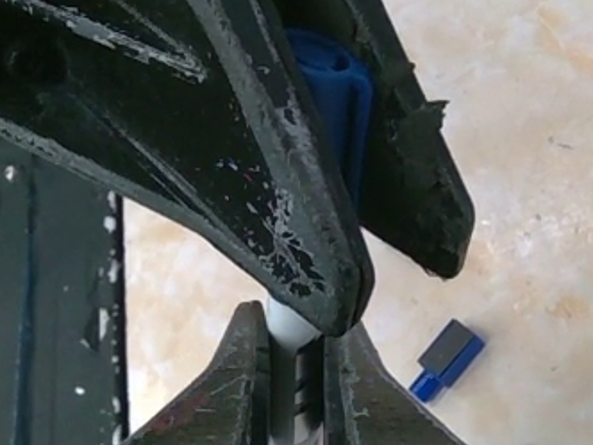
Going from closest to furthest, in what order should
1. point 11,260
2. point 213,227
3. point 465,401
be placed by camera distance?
point 213,227, point 465,401, point 11,260

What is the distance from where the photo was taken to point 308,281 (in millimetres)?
98

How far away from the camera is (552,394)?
0.28 metres

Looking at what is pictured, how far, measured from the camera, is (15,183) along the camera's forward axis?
49.2 cm

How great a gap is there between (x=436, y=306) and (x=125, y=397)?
162 millimetres

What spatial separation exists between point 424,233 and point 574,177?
8.88 inches

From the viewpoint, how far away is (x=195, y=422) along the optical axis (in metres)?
0.09

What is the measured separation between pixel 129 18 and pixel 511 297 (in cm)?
23.0

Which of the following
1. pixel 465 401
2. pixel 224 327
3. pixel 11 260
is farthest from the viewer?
pixel 11 260

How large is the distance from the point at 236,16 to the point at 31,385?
1.186 ft

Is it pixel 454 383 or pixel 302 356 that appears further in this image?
pixel 454 383

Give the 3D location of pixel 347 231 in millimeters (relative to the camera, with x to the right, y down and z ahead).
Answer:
(6, 1, 93)

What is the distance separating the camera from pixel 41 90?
0.12 m

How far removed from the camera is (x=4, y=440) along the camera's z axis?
39.7 centimetres

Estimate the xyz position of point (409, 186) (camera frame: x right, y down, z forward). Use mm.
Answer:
(16, -5, 105)

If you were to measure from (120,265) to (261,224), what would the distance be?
33.7cm

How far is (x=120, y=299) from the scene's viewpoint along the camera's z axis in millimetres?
411

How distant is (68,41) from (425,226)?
61 mm

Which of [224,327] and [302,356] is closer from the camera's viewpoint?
[302,356]

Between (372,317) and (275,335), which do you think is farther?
(372,317)

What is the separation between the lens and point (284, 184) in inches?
3.67

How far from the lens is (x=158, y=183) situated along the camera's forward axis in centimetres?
11.4

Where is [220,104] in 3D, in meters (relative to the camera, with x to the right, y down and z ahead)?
(-0.009, -0.015, 0.097)
